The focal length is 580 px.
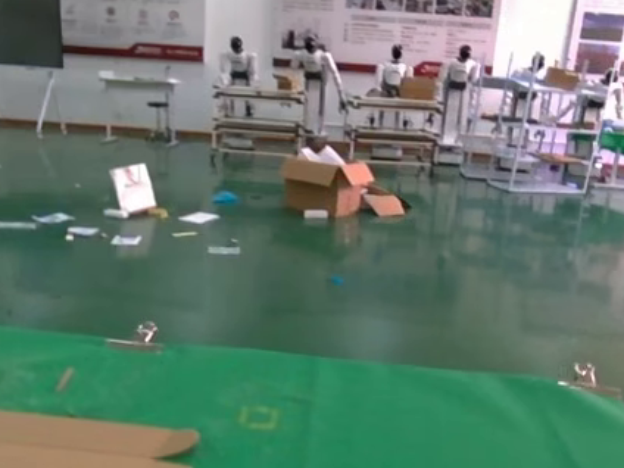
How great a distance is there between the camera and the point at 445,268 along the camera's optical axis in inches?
142.30

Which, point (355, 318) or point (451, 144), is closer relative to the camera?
point (355, 318)

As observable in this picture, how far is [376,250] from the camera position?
12.730 feet

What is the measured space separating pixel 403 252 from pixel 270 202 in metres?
1.503

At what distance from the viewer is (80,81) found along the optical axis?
7.370 metres

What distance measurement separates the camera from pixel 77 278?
297.9 centimetres

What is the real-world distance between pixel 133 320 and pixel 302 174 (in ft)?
7.007

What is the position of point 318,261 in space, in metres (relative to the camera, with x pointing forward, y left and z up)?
(3.596, -0.042, -0.171)

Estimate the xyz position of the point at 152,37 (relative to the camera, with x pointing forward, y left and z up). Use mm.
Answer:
(7304, 1994, 2453)

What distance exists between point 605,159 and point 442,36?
2416mm

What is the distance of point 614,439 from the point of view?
0.618 m

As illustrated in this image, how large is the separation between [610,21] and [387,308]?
17.154ft

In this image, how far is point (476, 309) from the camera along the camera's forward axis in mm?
3027

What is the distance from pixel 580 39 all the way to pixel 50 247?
5.943 meters

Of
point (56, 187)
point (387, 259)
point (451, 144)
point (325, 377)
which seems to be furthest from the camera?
point (451, 144)

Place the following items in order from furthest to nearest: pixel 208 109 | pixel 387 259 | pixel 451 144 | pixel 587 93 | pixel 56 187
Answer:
1. pixel 208 109
2. pixel 451 144
3. pixel 587 93
4. pixel 56 187
5. pixel 387 259

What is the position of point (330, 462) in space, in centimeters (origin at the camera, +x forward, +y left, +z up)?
(56.0, -1.8, -22.5)

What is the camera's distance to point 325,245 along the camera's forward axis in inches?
153.97

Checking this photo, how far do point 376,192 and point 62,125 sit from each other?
4.585 m

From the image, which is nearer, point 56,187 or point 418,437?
point 418,437

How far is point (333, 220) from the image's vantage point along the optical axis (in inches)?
177.17

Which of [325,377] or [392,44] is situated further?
[392,44]

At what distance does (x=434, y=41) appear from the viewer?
708.3 cm
